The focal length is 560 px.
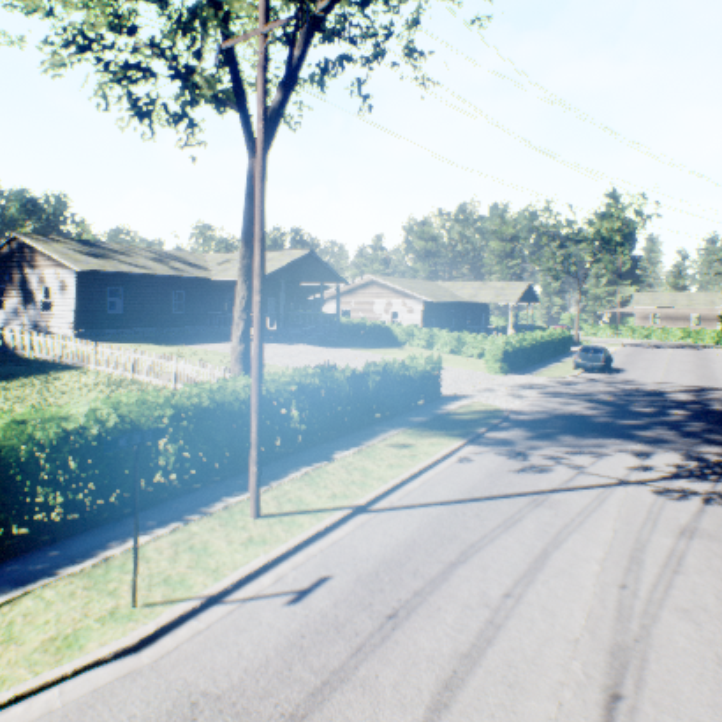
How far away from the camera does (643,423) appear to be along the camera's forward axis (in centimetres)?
2086

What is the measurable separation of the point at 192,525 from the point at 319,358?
23219 millimetres

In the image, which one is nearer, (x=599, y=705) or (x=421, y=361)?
(x=599, y=705)

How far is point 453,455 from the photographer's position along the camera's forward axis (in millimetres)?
15902

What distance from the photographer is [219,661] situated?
22.0ft

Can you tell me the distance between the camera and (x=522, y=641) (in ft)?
24.0

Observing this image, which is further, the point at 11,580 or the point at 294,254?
the point at 294,254

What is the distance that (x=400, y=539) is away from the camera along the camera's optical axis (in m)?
10.2

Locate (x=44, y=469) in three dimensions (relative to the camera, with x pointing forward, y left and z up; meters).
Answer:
(9.43, 5.32, -1.79)

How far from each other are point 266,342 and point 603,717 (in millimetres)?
33367

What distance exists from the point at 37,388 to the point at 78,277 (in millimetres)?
13181

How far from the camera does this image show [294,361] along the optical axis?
1219 inches

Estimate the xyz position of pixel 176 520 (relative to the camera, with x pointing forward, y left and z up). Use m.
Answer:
(10.41, 3.37, -2.87)

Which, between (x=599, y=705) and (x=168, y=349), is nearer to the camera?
(x=599, y=705)

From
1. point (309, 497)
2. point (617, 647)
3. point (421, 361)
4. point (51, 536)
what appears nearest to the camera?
point (617, 647)

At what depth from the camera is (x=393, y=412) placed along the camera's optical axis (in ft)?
70.8

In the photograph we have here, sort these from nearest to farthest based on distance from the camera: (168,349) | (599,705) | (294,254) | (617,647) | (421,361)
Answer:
(599,705)
(617,647)
(421,361)
(168,349)
(294,254)

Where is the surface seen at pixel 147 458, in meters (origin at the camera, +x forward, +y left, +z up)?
(10.94, 4.16, -1.86)

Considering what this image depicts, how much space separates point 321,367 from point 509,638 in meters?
11.4

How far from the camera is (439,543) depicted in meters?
10.1

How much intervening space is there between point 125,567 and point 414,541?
4.70 meters

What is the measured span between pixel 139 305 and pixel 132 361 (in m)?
13.4

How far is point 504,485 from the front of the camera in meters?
13.4
